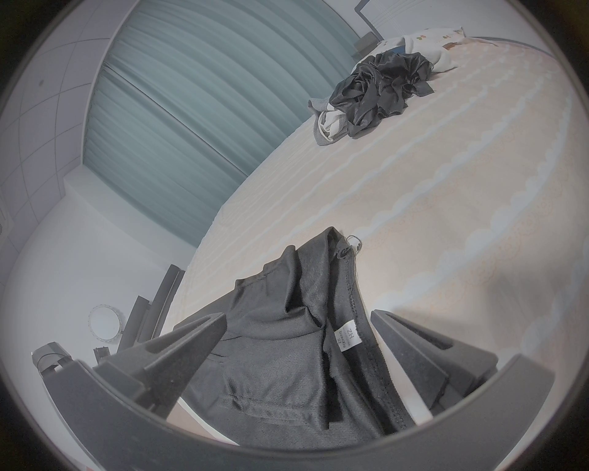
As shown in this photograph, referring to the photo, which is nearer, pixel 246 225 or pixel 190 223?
pixel 246 225

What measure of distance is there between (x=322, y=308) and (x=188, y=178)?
208.8 centimetres

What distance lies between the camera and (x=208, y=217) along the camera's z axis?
2020 millimetres

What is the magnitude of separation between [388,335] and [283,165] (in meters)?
0.623

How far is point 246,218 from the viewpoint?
52.1 centimetres

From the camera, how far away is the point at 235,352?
0.585 feet

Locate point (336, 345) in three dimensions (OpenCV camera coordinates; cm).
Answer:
(3.4, 8.7, 10.9)

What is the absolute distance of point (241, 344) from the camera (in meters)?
0.180

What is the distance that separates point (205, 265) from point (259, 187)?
410mm

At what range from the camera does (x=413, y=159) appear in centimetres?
15.4

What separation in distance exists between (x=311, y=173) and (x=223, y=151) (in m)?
1.517

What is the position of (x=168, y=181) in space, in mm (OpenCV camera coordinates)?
(-1571, -673, 1606)

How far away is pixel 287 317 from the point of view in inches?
5.75

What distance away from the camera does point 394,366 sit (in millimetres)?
75

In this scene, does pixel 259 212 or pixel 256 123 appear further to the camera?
pixel 256 123

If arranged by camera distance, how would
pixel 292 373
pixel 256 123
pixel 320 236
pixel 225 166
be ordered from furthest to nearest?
pixel 225 166 > pixel 256 123 > pixel 320 236 > pixel 292 373

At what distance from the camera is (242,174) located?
162.1 cm

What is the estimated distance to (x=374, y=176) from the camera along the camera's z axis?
191 millimetres

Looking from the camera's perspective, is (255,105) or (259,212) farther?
(255,105)

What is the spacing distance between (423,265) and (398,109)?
0.310 m

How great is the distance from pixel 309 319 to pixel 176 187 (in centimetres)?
225.6

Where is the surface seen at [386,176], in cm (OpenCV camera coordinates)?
(11.6, -7.4, 17.5)

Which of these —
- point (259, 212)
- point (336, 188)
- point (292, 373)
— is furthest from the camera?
point (259, 212)
